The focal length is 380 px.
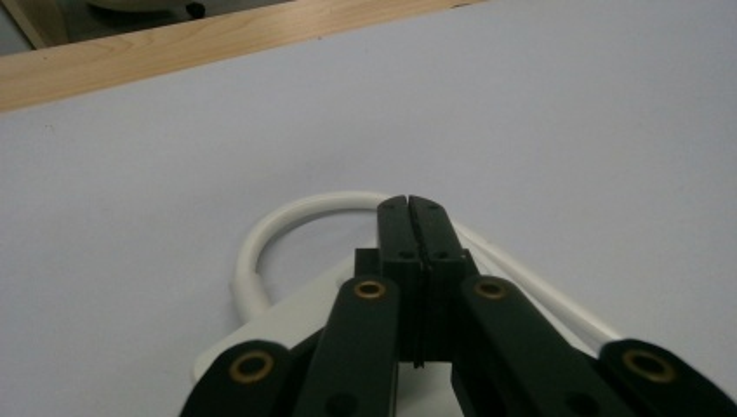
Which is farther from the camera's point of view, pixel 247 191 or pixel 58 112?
pixel 58 112

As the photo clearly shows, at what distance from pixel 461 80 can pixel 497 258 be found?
0.381ft

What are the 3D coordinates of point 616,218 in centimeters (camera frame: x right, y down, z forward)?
(10.5, 0.4, 16.0)

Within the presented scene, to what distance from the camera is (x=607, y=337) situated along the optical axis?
0.415 ft

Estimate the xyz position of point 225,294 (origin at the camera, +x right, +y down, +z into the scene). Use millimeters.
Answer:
(-50, 30, 130)

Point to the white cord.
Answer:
[299,212]

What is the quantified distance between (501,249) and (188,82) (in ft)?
0.58

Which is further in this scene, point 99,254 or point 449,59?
point 449,59

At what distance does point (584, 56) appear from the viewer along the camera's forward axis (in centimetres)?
23.8

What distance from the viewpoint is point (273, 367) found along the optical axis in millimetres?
58

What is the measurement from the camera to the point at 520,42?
0.796 ft

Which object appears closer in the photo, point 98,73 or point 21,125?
point 21,125

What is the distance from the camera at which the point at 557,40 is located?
24.7 centimetres

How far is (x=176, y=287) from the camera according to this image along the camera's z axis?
131 mm

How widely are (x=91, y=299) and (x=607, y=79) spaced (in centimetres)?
27.8

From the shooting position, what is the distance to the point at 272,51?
220 mm

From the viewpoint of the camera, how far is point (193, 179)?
161 millimetres

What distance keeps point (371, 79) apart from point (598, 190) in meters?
0.13
